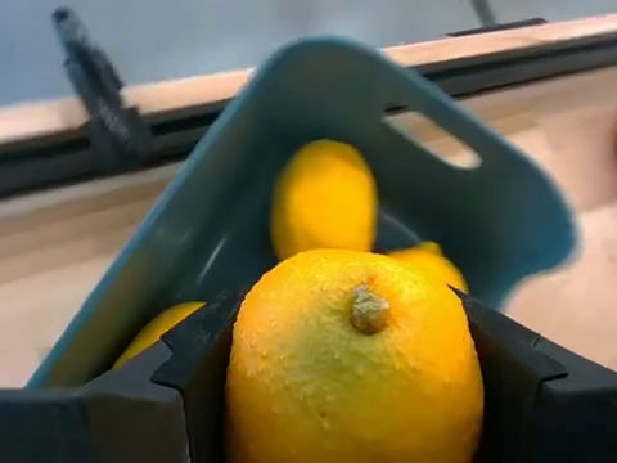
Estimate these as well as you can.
> Not the pixel distance, the real one: how far is the spot at pixel [288, 439] from the spot at pixel [79, 368]? Round it.
4 inches
> Given the spot at pixel [79, 368] and the spot at pixel [269, 417], return the one closer to the camera.
The spot at pixel [269, 417]
> How much distance lies between the spot at pixel [544, 306] and the spot at pixel [174, 236], point to point? Round it.
9 inches
